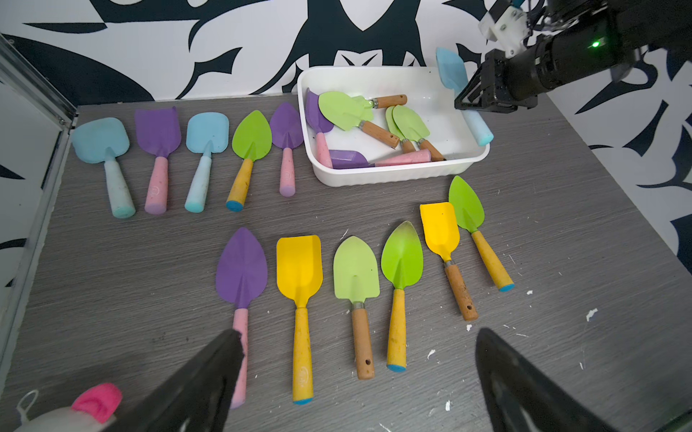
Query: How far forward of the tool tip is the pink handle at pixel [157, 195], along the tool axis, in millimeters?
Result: 275 mm
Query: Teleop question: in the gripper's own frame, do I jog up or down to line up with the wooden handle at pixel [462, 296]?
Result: down
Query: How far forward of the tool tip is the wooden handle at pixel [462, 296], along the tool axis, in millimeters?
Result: 213 mm
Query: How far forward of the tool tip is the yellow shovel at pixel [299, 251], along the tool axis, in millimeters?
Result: 242 mm
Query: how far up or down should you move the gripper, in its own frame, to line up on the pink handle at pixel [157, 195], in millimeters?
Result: 63 mm down
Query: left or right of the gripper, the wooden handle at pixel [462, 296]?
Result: right
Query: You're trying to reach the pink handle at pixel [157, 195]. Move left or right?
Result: left
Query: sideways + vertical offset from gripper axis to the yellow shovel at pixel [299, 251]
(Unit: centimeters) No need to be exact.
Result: 8 cm left, 14 cm down
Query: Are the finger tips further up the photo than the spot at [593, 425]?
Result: yes
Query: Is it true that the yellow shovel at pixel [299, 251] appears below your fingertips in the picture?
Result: no
